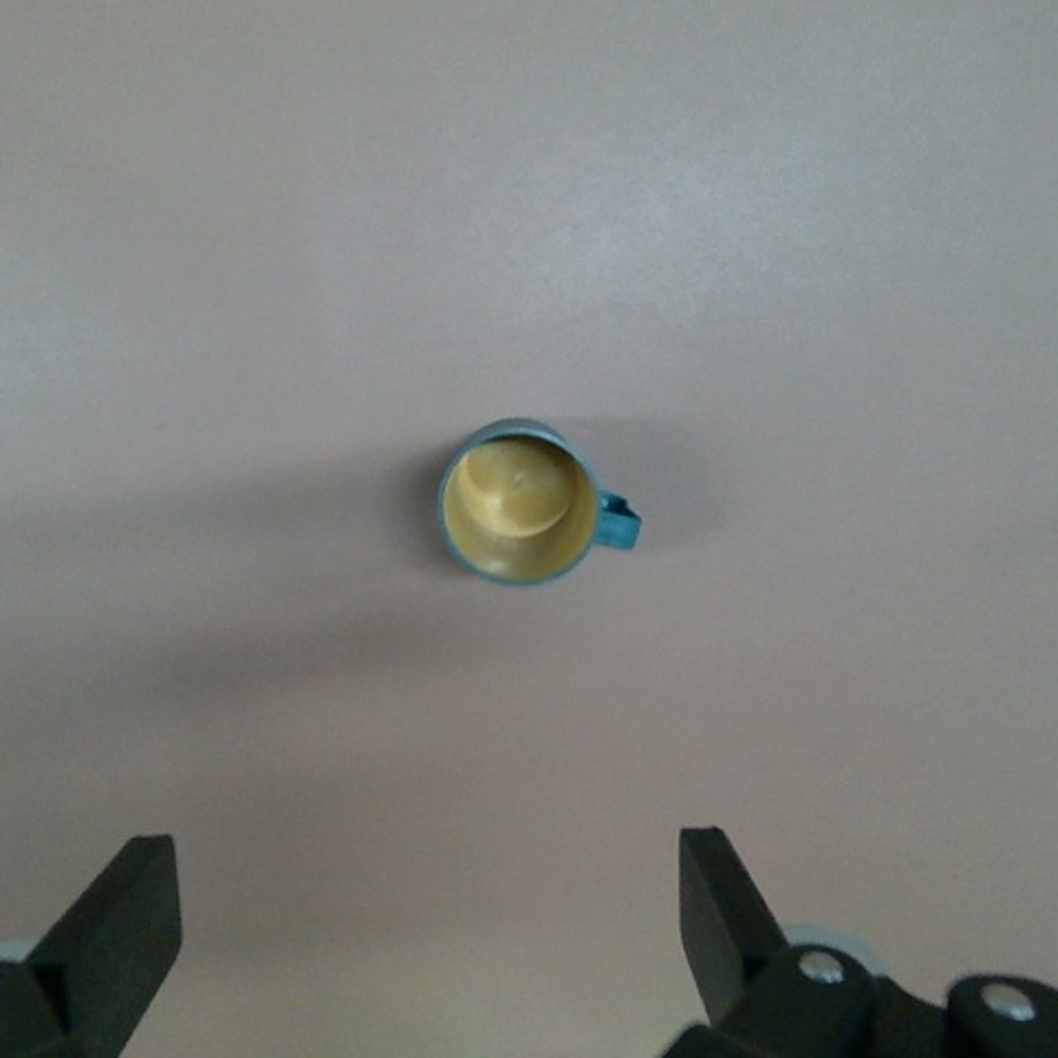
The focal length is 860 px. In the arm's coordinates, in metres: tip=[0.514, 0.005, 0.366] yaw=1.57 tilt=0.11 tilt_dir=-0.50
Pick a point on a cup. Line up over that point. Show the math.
Cup: pixel (527, 503)
Where the gripper would land: (497, 502)
Error right in the picture ≈ 0.019 m
Error up in the picture ≈ -0.001 m
Picture right, in the arm's axes = (cos(yaw), sin(yaw)) = (cos(1.57), sin(1.57)) = (0.001, 1.000)
Picture up, in the arm's axes = (-sin(yaw), cos(yaw)) = (-1.000, 0.001)
Move = error right × picture right + error up × picture up = 0.019 × (0.001, 1.000) + (-0.001) × (-1.000, 0.001) = (0.001, 0.019) m
Target = tip + move = (0.514, 0.005) + (0.001, 0.019) = (0.515, 0.024) m
Length of the move = √(0.001² + 0.019²) = 0.019 m
Lined up to begin with (within 0.02 m)? 0.019 < 0.02, so yes
